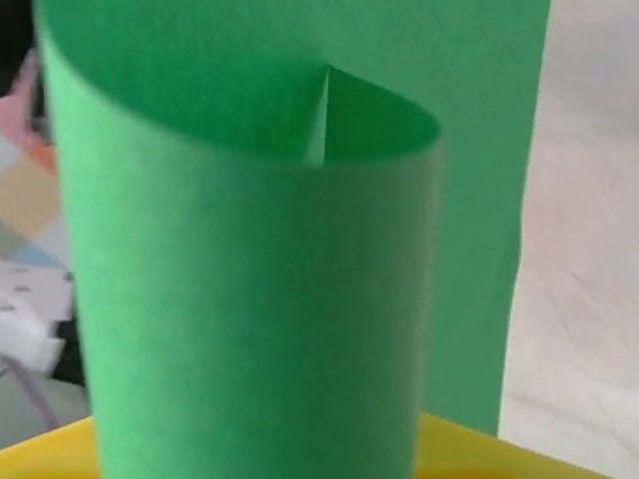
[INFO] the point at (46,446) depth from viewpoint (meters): 0.07
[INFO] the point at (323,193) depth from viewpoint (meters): 0.04
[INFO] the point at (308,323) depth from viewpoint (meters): 0.04
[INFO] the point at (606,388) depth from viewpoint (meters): 0.41
